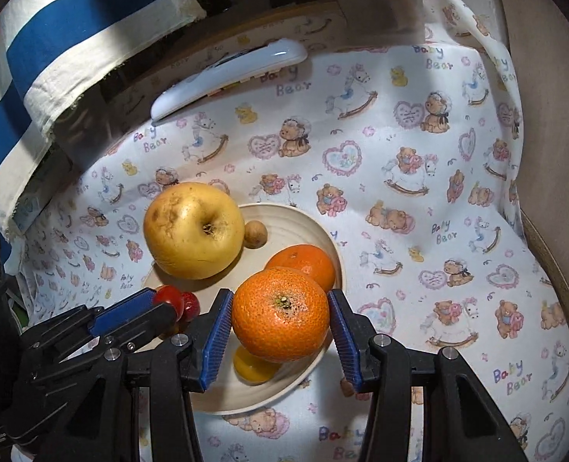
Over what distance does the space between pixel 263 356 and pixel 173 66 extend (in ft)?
1.112

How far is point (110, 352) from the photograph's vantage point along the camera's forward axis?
60mm

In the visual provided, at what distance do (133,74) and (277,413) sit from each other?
0.432 metres

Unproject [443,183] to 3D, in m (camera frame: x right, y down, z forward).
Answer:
(0.144, -0.043, 0.178)

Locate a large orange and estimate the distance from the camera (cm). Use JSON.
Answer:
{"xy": [281, 314], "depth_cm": 9.8}

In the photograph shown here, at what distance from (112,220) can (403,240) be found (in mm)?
338

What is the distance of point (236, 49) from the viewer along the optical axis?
22.4cm

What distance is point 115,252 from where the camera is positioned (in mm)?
288

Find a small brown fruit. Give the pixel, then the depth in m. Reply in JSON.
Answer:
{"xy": [256, 235], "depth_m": 0.217}

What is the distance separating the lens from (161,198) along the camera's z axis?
0.174 meters

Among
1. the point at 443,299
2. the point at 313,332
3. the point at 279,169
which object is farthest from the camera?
the point at 279,169

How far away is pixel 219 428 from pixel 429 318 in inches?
6.79

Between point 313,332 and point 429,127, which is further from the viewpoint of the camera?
point 429,127

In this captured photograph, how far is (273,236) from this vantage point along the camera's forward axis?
0.733 feet

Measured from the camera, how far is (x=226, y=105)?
16.7cm

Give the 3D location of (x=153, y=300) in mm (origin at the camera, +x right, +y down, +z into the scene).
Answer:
(-90, 48, 141)

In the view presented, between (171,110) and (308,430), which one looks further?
(171,110)

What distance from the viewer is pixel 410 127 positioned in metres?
0.169

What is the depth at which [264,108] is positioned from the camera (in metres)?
0.171
